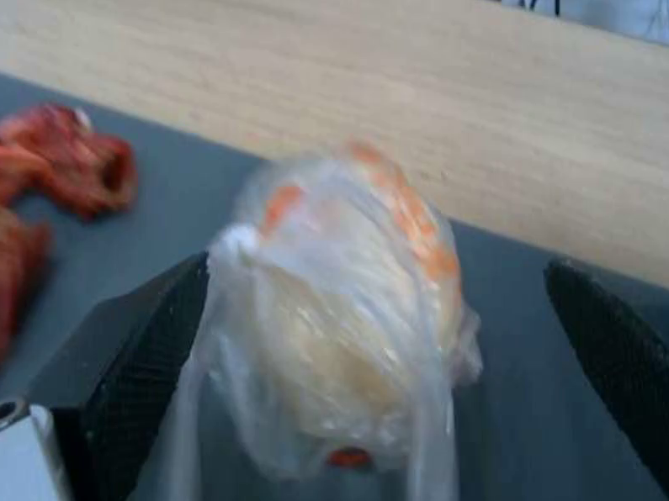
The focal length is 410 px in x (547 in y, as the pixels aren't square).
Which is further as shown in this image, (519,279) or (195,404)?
(519,279)

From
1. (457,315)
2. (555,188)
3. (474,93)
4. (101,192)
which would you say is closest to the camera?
(457,315)

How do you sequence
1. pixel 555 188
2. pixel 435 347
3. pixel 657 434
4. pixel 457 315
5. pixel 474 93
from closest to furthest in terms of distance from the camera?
pixel 657 434 → pixel 435 347 → pixel 457 315 → pixel 555 188 → pixel 474 93

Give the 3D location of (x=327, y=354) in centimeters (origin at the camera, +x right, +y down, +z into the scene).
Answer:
(-0.2, 2.0, 10.4)

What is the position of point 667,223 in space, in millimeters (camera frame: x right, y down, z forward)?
(177, -11, 211)

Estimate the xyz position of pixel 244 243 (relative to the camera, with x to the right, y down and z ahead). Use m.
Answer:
(-0.025, -0.002, 0.116)

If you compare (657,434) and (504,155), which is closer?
(657,434)

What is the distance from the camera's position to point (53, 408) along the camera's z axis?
6.7 cm

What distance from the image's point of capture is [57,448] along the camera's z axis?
6.7 cm

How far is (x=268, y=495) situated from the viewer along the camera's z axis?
0.12m

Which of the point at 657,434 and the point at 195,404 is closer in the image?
the point at 657,434

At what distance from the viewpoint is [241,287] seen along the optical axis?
0.375 ft

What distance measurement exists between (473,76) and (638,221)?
123 millimetres

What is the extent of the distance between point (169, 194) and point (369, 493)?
0.431ft

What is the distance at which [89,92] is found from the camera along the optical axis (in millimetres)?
231

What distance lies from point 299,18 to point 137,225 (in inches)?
7.39

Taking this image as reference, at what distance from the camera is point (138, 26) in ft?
0.91

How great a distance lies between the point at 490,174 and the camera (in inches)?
8.67

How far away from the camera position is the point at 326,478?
0.419 feet

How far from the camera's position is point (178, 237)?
6.94 inches

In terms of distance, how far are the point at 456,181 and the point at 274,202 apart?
0.13 meters

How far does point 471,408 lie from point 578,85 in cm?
23.0

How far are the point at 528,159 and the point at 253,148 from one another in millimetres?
155
